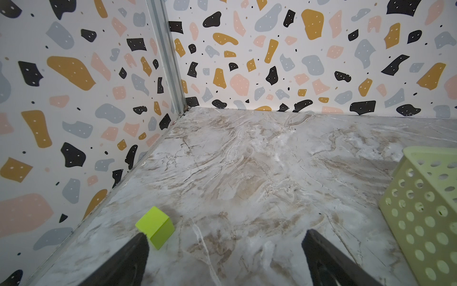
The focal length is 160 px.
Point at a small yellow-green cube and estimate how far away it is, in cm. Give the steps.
Pixel: (156, 226)
Edge pixels: (144, 214), (168, 238)
Size in the image = √((168 − 144)² + (238 − 214)²) = 34 px
Actual size ≈ 4.0 cm
Distance = focal length × actual size / size in the image = 160 × 4.0 / 34 = 18.8 cm
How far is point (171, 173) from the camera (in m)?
0.297
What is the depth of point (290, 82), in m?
0.435
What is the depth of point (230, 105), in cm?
51.7
